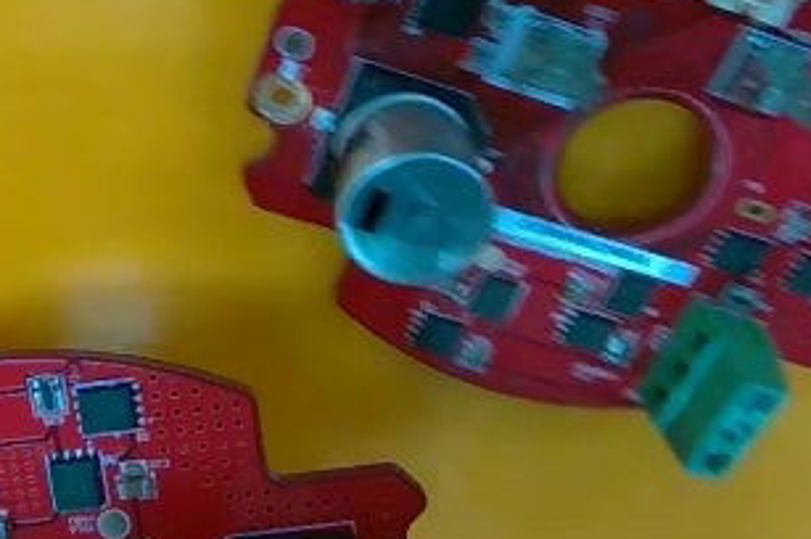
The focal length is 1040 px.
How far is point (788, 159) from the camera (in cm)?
12.1
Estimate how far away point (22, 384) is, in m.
0.107
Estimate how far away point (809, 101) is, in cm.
11.6
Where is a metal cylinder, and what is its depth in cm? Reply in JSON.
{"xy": [410, 188], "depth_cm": 10.5}
